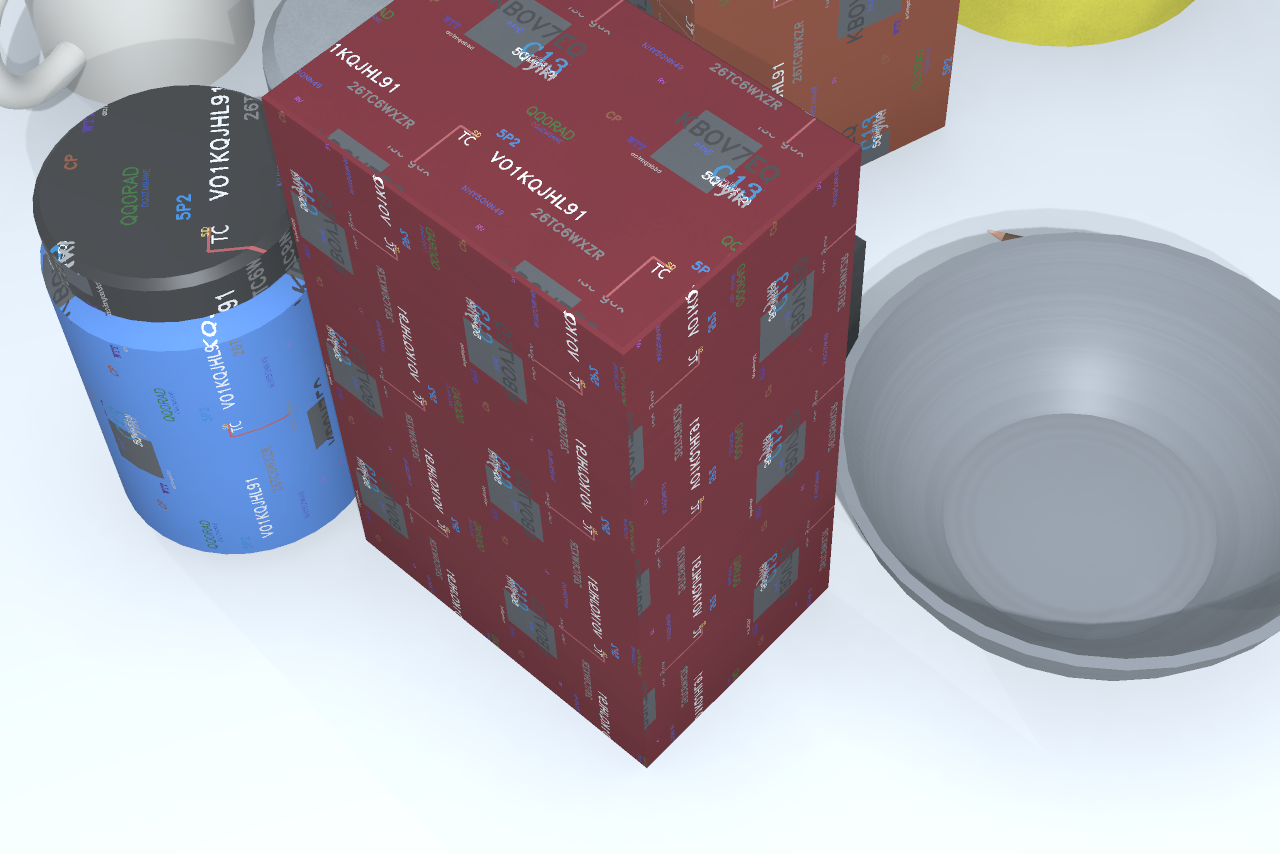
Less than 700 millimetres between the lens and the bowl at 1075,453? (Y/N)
Y

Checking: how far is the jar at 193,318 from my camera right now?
About 494 millimetres

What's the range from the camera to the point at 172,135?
About 510 millimetres

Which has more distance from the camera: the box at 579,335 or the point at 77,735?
The point at 77,735

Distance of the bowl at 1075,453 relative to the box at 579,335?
About 213 millimetres

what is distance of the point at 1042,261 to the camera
About 576 millimetres

